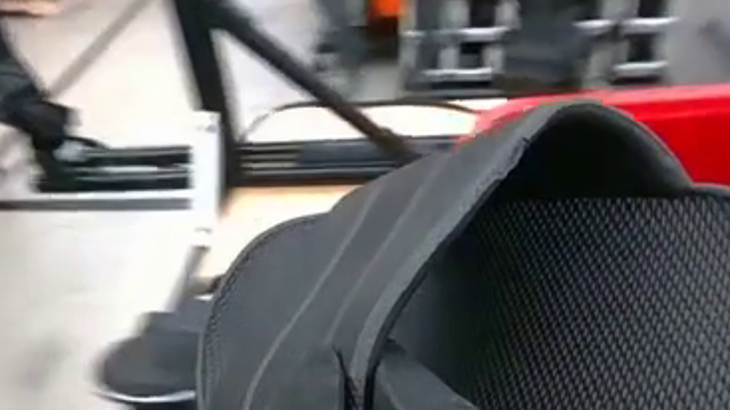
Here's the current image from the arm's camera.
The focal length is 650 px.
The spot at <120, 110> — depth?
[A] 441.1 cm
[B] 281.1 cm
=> B
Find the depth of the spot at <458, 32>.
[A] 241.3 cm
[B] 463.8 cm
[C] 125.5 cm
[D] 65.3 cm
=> A
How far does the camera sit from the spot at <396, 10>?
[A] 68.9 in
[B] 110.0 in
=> B
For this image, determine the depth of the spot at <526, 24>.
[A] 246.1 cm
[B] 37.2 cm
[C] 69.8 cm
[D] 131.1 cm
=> C
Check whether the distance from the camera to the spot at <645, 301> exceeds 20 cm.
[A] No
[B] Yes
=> A
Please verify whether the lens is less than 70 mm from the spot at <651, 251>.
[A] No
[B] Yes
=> A
